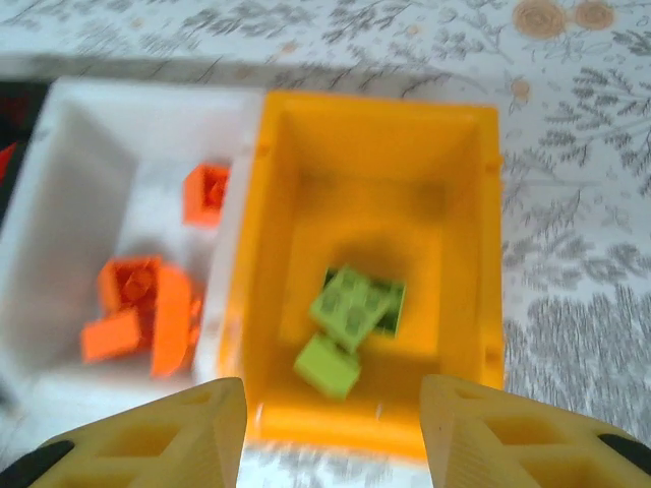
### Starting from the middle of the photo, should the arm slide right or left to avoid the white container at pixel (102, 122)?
right

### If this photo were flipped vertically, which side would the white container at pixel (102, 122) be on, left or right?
left

